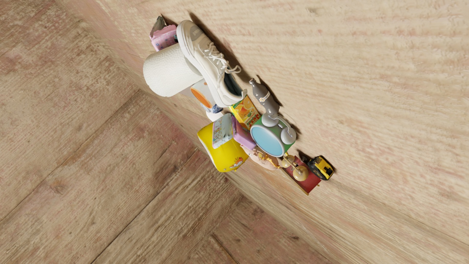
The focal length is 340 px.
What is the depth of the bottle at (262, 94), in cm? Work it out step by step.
Opposite edges: (251, 78), (276, 113)
True size ≈ 10.8 cm
Apparent size = √((276 - 251)² + (113 - 78)²) = 43 px
Depth = focal length · true size / apparent size = 340 · 10.8 / 43 = 85.4 cm
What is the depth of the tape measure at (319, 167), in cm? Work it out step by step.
Opposite edges: (311, 159), (330, 178)
True size ≈ 7.6 cm
Apparent size = √((330 - 311)² + (178 - 159)²) = 27 px
Depth = focal length · true size / apparent size = 340 · 7.6 / 27 = 95.7 cm
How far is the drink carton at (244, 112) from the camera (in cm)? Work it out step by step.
Opposite edges: (232, 104), (250, 129)
True size ≈ 9.2 cm
Apparent size = √((250 - 232)² + (129 - 104)²) = 31 px
Depth = focal length · true size / apparent size = 340 · 9.2 / 31 = 100.9 cm
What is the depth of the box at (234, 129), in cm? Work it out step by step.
Opposite edges: (212, 144), (256, 144)
True size ≈ 14.2 cm
Apparent size = 256 - 212 = 44 px
Depth = focal length · true size / apparent size = 340 · 14.2 / 44 = 109.7 cm
